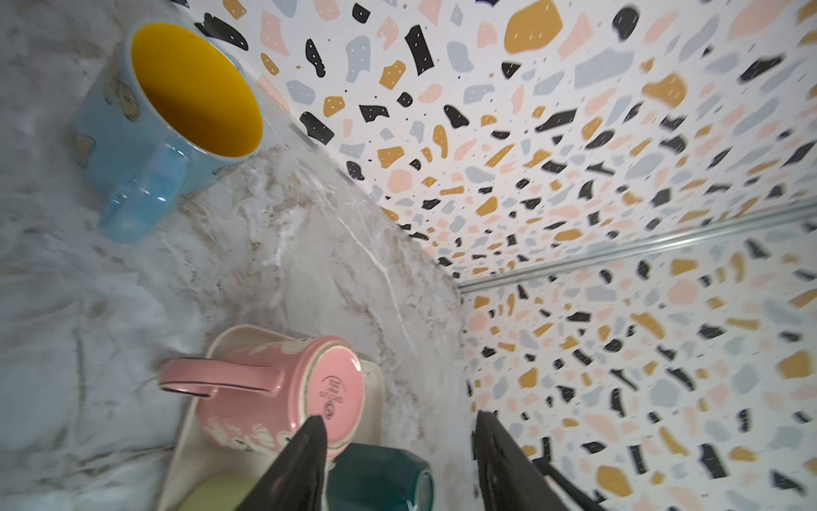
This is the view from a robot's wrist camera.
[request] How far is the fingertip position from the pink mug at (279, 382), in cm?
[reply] 13.9
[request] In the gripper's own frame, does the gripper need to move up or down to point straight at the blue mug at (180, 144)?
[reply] up
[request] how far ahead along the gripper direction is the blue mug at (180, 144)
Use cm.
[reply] 13.1
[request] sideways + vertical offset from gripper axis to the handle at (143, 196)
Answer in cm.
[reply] 15.6 left and 4.7 up
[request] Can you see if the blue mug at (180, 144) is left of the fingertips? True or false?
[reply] true
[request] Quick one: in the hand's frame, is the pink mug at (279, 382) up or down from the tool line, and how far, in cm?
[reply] 6.9 down
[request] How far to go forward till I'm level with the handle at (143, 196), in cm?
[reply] 11.5
